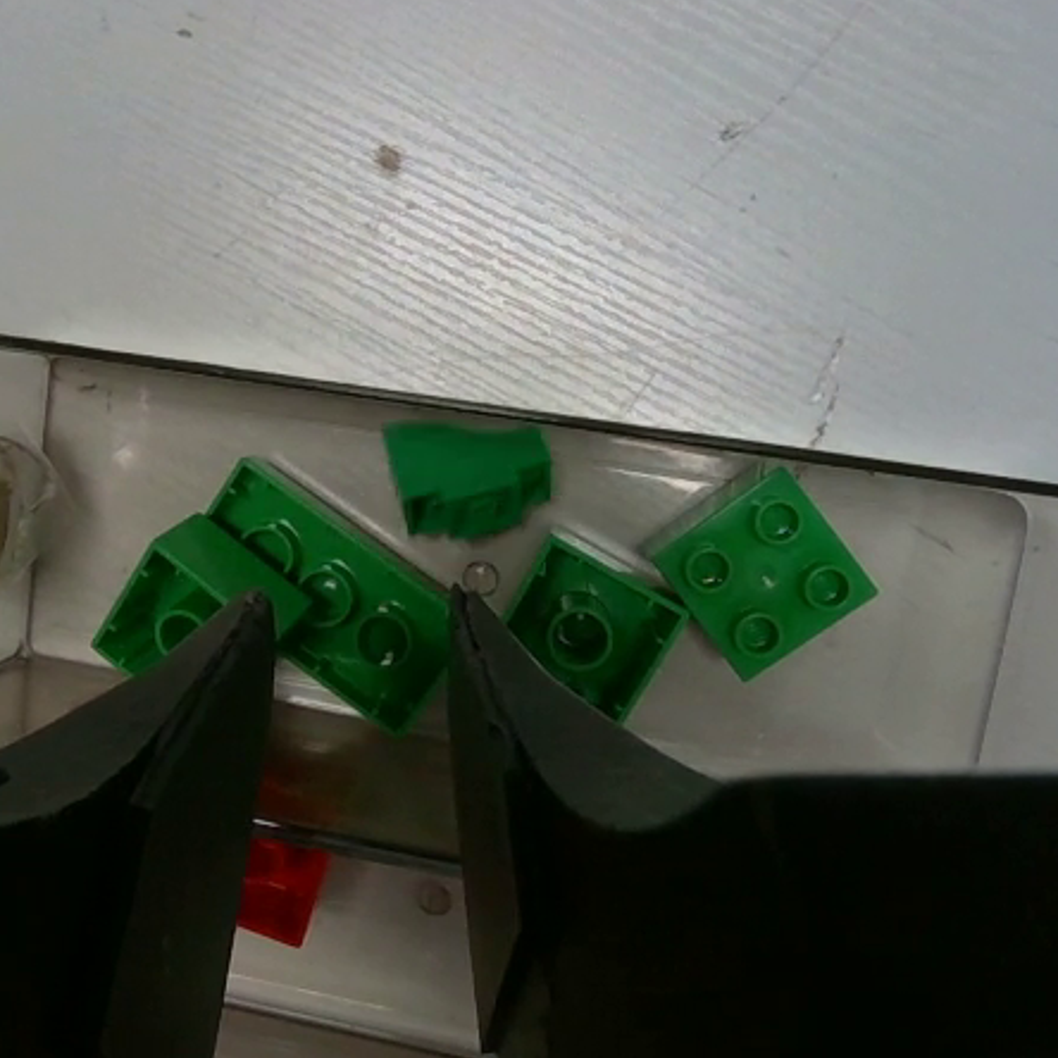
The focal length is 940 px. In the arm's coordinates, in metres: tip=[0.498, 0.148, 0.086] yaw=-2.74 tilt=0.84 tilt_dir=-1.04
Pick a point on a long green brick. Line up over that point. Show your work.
Long green brick: pixel (330, 580)
Going straight down, the gripper lands at: (405, 572)
Offset right in the picture ≈ -0.017 m
Offset up in the picture ≈ -0.002 m
Picture right, in the arm's axes = (cos(yaw), sin(yaw)) = (cos(-2.74), sin(-2.74)) = (-0.920, -0.391)
Picture up, in the arm's axes = (-sin(yaw), cos(yaw)) = (0.391, -0.920)
Move = offset right * picture right + offset up * picture up = -0.017 * (-0.920, -0.391) + (-0.002) * (0.391, -0.920) = (0.015, 0.008) m
Target = tip + move = (0.498, 0.148) + (0.015, 0.008) = (0.513, 0.156) m
Distance to move = sqrt(0.015^2 + 0.008^2) = 0.017 m
Already lined up (within 0.02 m)? 0.017 < 0.02, so yes
